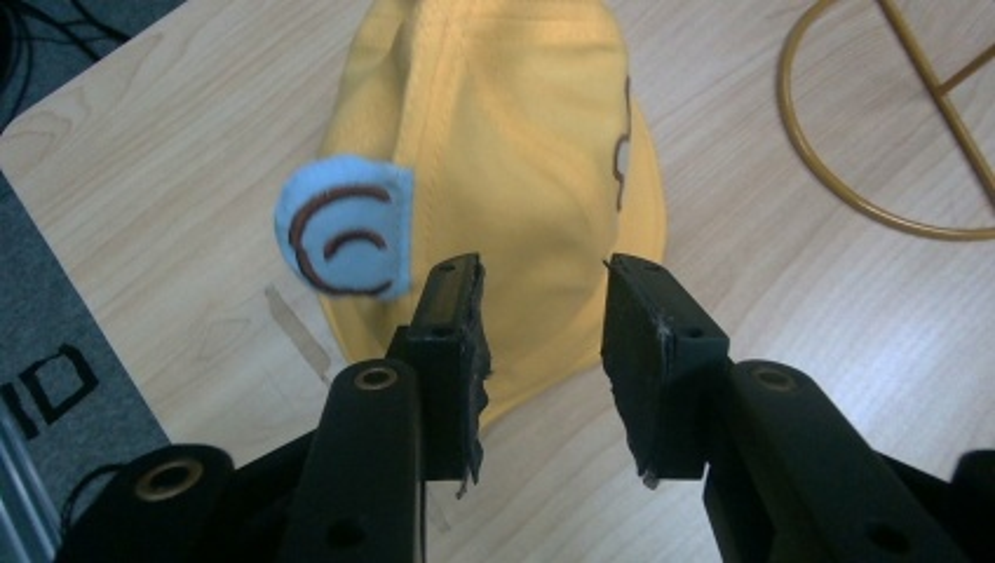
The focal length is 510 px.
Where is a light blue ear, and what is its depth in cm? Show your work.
Pixel: (343, 205)
Opposite edges: (341, 295), (345, 154)
Apparent span = sqrt((345 - 341)**2 + (295 - 154)**2) = 141 px
Real span ~ 4.1 cm
Distance from the camera = focal length * real span / apparent span = 510 * 4.1 / 141 = 14.8 cm
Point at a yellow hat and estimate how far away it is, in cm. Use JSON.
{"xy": [484, 102], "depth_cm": 15.0}
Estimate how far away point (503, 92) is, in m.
0.15
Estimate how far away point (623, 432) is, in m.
0.24
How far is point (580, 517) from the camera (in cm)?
23.0
